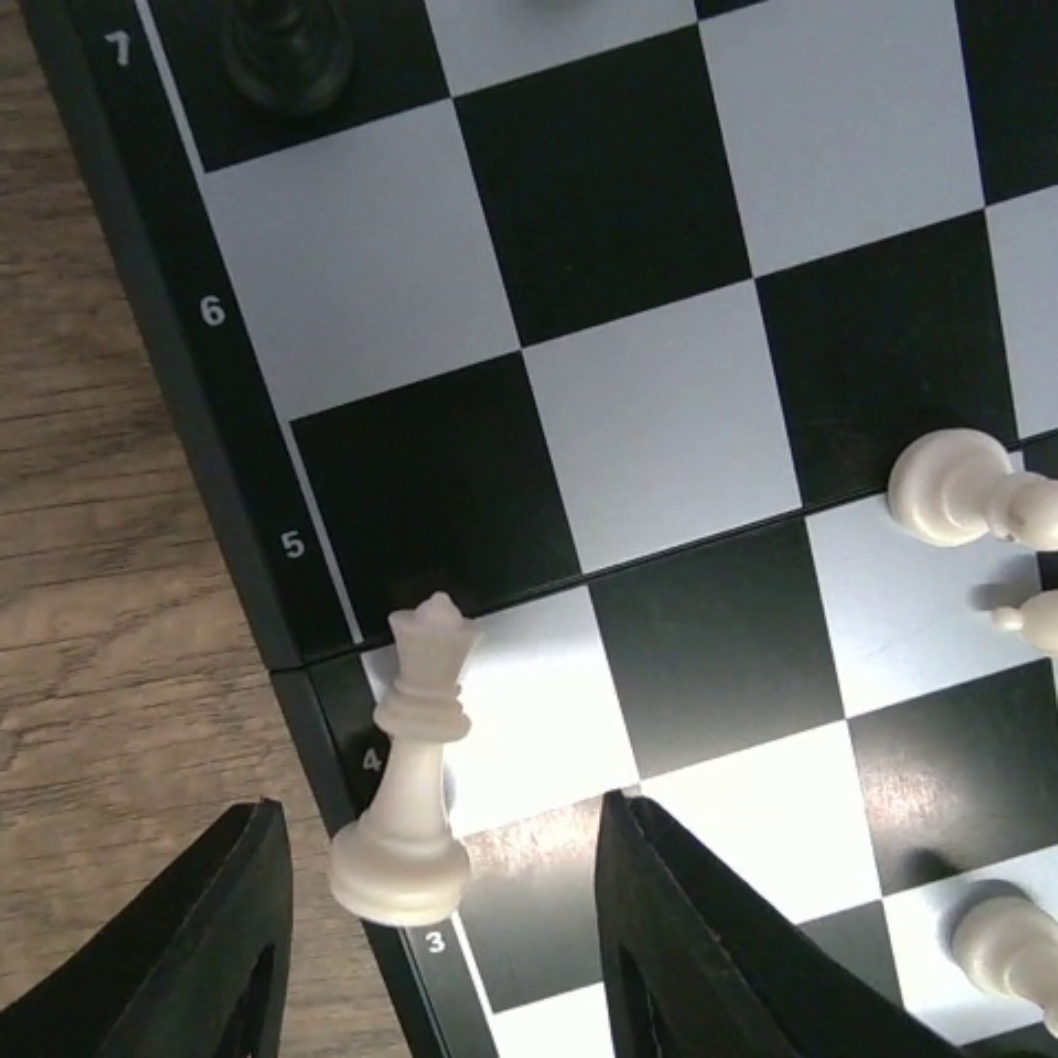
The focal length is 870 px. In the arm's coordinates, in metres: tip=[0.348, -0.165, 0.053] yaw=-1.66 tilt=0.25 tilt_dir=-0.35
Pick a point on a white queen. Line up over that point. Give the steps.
White queen: at (417, 763)
Spot straight below the gripper: (436, 774)
Offset right in the image: about -0.003 m
Offset up in the image: about 0.001 m
Image right, in the arm's axes = (cos(yaw), sin(yaw)) = (cos(-1.66), sin(-1.66)) = (-0.089, -0.996)
Image up, in the arm's axes = (-sin(yaw), cos(yaw)) = (0.996, -0.089)
Move = offset right * image right + offset up * image up = -0.003 * (-0.089, -0.996) + 0.001 * (0.996, -0.089) = (0.001, 0.003) m
New position = tip + move = (0.348, -0.165) + (0.001, 0.003) = (0.349, -0.162) m
Distance to move = sqrt(0.001^2 + 0.003^2) = 0.003 m
Lined up before the move (within 0.02 m)? 0.003 < 0.02, so yes
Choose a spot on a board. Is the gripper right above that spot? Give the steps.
Board: at (199, 351)
Spot straight below the gripper: (436, 774)
Offset right in the image: about -0.029 m
Offset up in the image: about 0.055 m
Image right, in the arm's axes = (cos(yaw), sin(yaw)) = (cos(-1.66), sin(-1.66)) = (-0.089, -0.996)
Image up, in the arm's axes = (-sin(yaw), cos(yaw)) = (0.996, -0.089)
Move = offset right * image right + offset up * image up = -0.029 * (-0.089, -0.996) + 0.055 * (0.996, -0.089) = (0.057, 0.024) m
New position = tip + move = (0.348, -0.165) + (0.057, 0.024) = (0.405, -0.141) m
Distance to move = sqrt(0.057^2 + 0.024^2) = 0.062 m
Lined up (within 0.02 m)? 0.062 >= 0.02, so no
